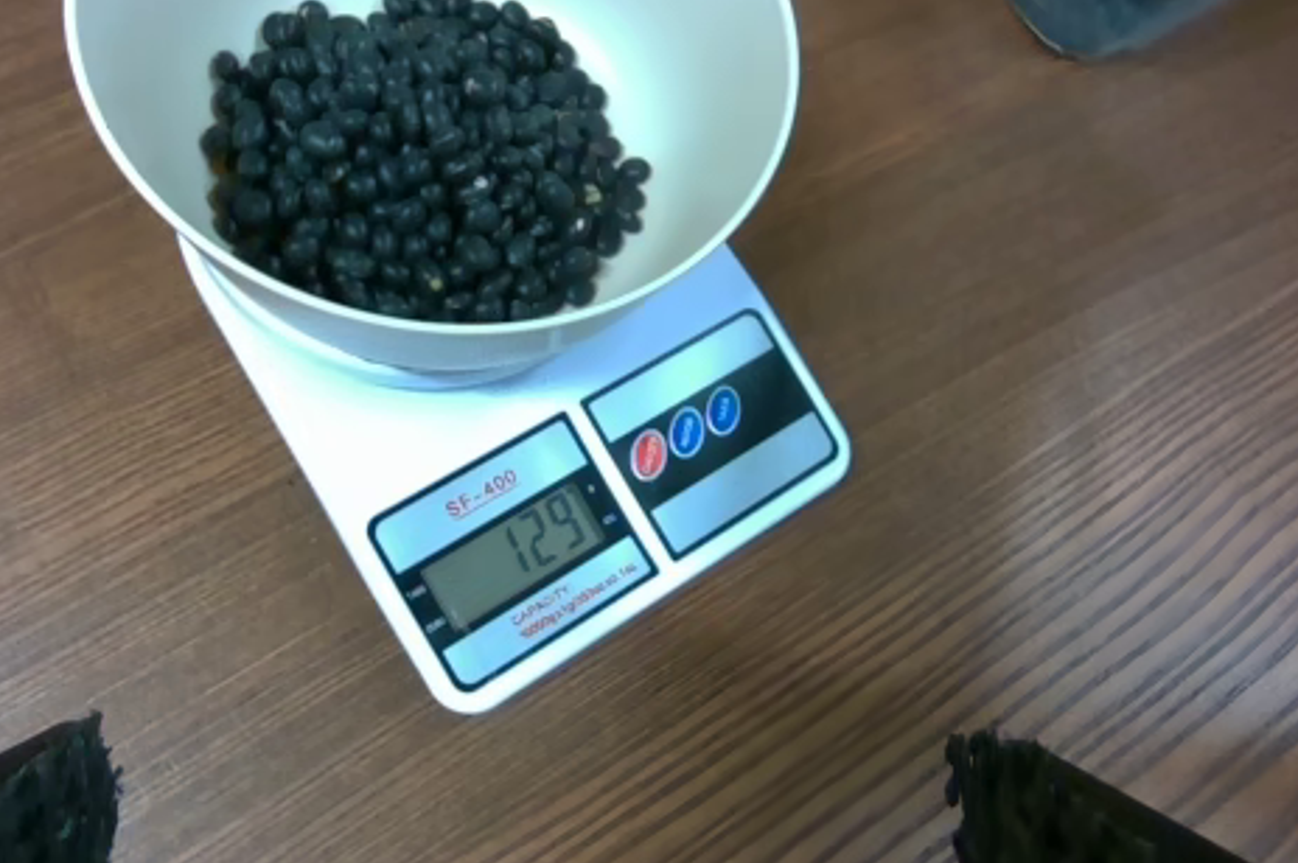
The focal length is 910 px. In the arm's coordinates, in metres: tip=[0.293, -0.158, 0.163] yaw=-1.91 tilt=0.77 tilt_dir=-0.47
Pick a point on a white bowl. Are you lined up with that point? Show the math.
White bowl: at (677, 21)
Spot straight below the gripper: (473, 754)
Gap right in the image ≈ 0.046 m
Gap up in the image ≈ 0.200 m
Image right, in the arm's axes = (cos(yaw), sin(yaw)) = (cos(-1.91), sin(-1.91)) = (-0.333, -0.943)
Image up, in the arm's axes = (-sin(yaw), cos(yaw)) = (0.943, -0.333)
Move = gap right × image right + gap up × image up = 0.046 × (-0.333, -0.943) + 0.200 × (0.943, -0.333) = (0.173, -0.110) m
New position = tip + move = (0.293, -0.158) + (0.173, -0.110) = (0.466, -0.268) m
Distance to move = √(0.173² + (-0.110)²) = 0.205 m
Lined up (within 0.02 m)? 0.205 ≥ 0.02, so no
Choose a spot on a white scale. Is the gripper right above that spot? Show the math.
White scale: at (539, 494)
Spot straight below the gripper: (473, 754)
Gap right in the image ≈ 0.016 m
Gap up in the image ≈ 0.072 m
Image right, in the arm's axes = (cos(yaw), sin(yaw)) = (cos(-1.91), sin(-1.91)) = (-0.333, -0.943)
Image up, in the arm's axes = (-sin(yaw), cos(yaw)) = (0.943, -0.333)
Move = gap right × image right + gap up × image up = 0.016 × (-0.333, -0.943) + 0.072 × (0.943, -0.333) = (0.063, -0.039) m
New position = tip + move = (0.293, -0.158) + (0.063, -0.039) = (0.356, -0.197) m
Distance to move = √(0.063² + (-0.039)²) = 0.074 m
Lined up (within 0.02 m)? 0.074 ≥ 0.02, so no
